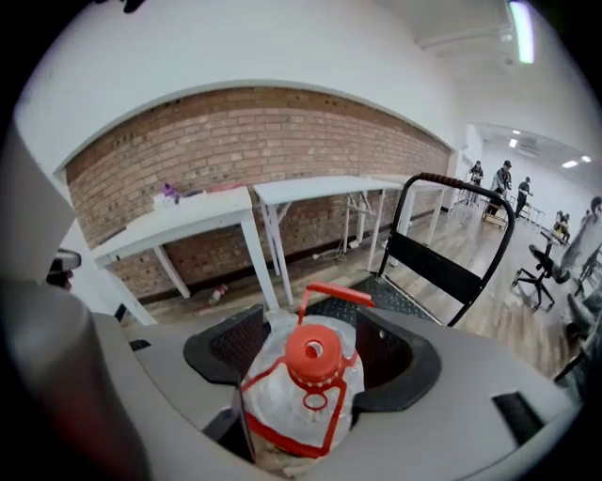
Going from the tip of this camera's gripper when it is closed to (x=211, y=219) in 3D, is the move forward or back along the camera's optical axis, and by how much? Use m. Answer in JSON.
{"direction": "forward", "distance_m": 0.318}

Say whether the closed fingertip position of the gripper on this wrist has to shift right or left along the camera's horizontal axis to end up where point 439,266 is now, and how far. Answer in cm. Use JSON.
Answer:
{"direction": "right", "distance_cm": 57.0}

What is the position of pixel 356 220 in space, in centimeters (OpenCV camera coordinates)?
(51.8, -20.9, 149.1)

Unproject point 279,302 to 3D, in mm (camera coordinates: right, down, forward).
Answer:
(-206, 461, 963)

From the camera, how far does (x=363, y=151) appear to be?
1.184 m

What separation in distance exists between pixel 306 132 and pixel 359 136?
0.544m

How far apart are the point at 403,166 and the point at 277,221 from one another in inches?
72.02

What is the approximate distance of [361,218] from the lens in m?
1.427

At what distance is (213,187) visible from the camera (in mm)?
830

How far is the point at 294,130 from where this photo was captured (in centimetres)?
88.2

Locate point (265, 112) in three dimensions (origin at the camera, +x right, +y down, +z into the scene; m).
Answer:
(-0.290, -0.866, 0.749)

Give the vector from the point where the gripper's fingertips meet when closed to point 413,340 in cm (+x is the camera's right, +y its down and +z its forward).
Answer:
(5.0, -1.1, -6.4)

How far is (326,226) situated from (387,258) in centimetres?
71.2

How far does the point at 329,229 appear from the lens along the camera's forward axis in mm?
1398

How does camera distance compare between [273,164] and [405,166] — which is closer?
[273,164]

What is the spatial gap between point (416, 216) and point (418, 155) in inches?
40.47

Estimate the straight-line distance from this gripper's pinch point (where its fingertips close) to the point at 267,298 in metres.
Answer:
0.649

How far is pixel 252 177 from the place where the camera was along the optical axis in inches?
35.94

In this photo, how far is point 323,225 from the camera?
1.346 metres

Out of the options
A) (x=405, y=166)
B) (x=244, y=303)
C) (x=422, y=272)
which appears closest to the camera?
(x=422, y=272)

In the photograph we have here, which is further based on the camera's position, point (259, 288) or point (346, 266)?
point (346, 266)

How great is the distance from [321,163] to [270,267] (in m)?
1.013

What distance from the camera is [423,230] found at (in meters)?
1.768

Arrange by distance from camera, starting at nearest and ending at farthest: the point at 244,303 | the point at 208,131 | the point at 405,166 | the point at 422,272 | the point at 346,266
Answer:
the point at 422,272 < the point at 208,131 < the point at 244,303 < the point at 346,266 < the point at 405,166

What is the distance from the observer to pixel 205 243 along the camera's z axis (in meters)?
0.950

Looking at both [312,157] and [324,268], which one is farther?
[324,268]

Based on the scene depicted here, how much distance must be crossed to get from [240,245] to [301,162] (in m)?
0.816
